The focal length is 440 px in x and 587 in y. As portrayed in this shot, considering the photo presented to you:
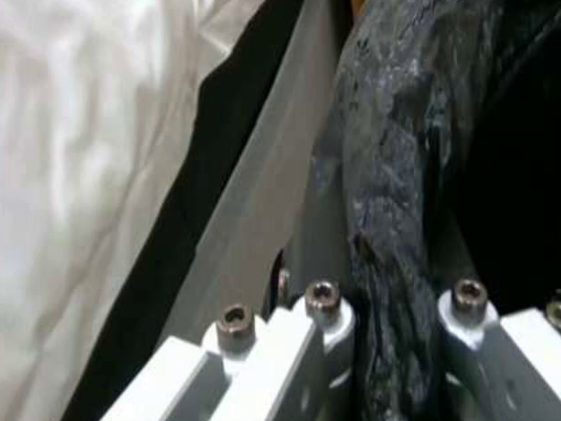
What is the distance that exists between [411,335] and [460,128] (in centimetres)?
4.8

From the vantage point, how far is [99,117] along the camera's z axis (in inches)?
13.54

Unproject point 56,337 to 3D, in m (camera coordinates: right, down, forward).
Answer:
(-0.148, 0.063, 0.309)

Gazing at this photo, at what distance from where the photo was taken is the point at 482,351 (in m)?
0.085

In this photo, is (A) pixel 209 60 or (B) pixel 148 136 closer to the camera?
(B) pixel 148 136

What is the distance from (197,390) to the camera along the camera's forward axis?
8.4 centimetres

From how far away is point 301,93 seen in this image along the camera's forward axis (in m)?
0.864

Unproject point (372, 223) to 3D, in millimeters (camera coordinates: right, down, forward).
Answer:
(22, 2, 102)

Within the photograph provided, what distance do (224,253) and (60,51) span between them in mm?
314

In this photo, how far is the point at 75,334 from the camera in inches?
12.88

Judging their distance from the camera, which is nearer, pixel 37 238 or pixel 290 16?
pixel 37 238

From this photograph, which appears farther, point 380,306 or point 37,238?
point 37,238

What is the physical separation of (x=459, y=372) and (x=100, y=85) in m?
0.324

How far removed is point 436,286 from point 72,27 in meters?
0.318

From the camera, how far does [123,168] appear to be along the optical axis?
364 mm

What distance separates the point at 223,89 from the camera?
2.161ft

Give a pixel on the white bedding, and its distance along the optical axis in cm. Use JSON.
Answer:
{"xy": [31, 98], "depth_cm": 29.9}

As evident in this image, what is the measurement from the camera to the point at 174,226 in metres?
0.553
